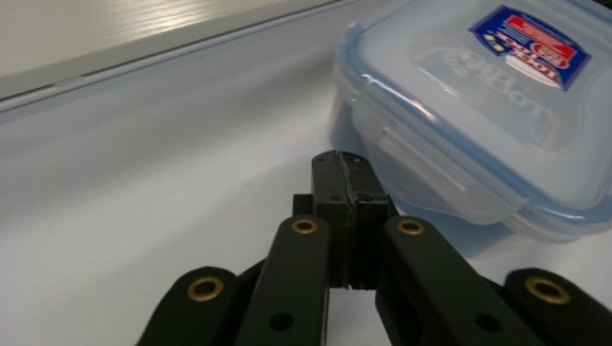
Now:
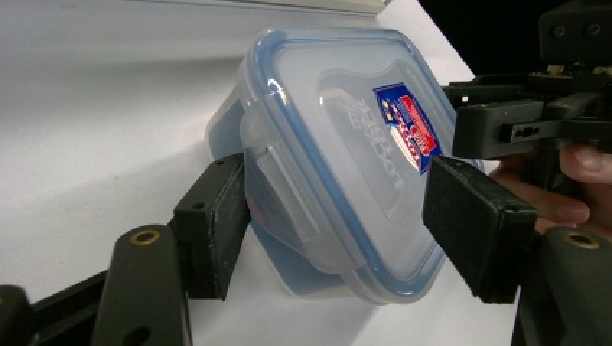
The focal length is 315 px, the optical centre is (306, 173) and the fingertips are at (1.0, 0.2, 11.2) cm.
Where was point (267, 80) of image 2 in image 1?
[360, 73]
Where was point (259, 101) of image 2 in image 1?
[361, 94]
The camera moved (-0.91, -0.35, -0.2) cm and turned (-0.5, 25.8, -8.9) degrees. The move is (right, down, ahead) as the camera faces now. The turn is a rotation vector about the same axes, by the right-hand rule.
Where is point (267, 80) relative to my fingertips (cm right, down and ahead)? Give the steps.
Match in image 1: (360, 73)
Lens distortion: small
With the camera's turn undone = (360, 73) rotated by (0.5, -25.8, 8.9) degrees = (232, 67)
Parallax in x = 232 − 267 = -35 px
Pixels from centre = 232 − 306 = -74 px
Depth = (focal length × move right − pixels from centre × move ahead) / parallax = (315 × (-0.91) − (-74) × (-0.2)) / (-35) = (-286.65 − 14.8) / (-35) = -301.45 / (-35) = 8.6 cm
Right of the camera = (x − centre x) × depth / focal length = (267 − 306) × 8.6 / 315 = -1.1 cm
Down from the camera = (y − centre y) × depth / focal length = (80 − 173) × 8.6 / 315 = -2.5 cm
Offset = (right, down, depth) − fingertips = (-1.1, -2.5, 8.6) − (1.0, 0.2, 11.2) = (-2.1, -2.7, -2.6) cm
Is that point where the fingertips would close? no
